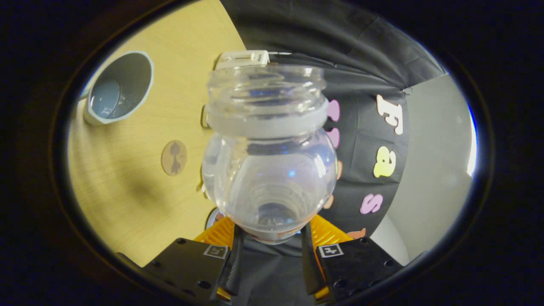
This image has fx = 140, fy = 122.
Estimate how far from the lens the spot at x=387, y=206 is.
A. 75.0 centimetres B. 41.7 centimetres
A. 75.0 centimetres
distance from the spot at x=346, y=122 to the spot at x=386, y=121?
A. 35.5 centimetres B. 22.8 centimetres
A. 35.5 centimetres
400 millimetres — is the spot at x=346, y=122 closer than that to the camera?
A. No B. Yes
A. No
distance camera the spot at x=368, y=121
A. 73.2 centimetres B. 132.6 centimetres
A. 73.2 centimetres
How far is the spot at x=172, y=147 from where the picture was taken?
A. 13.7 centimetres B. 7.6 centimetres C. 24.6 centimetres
C. 24.6 centimetres
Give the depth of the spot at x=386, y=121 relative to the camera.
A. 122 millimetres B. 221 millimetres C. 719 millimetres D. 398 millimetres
C. 719 millimetres
